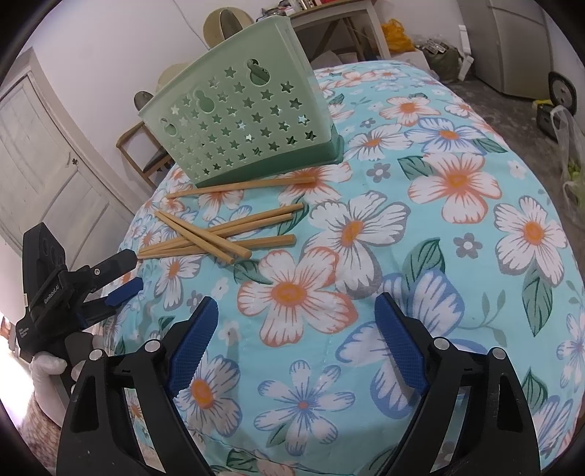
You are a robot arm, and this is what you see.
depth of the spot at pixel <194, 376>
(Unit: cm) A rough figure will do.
12 cm
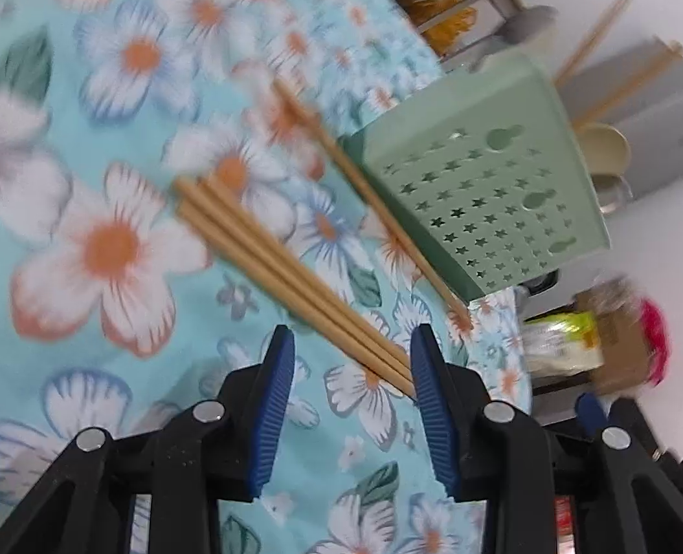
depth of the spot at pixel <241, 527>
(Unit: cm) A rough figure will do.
11 cm
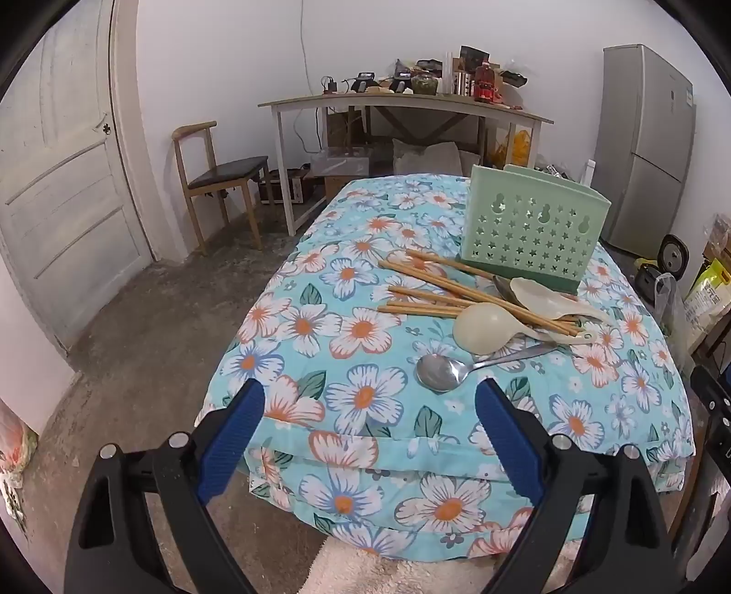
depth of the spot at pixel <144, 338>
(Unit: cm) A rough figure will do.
88 cm
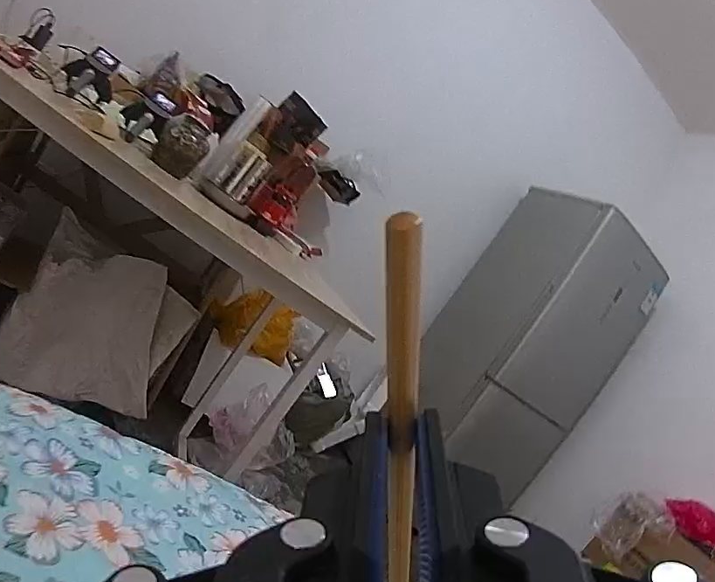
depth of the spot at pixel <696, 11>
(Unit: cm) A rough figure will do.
194 cm
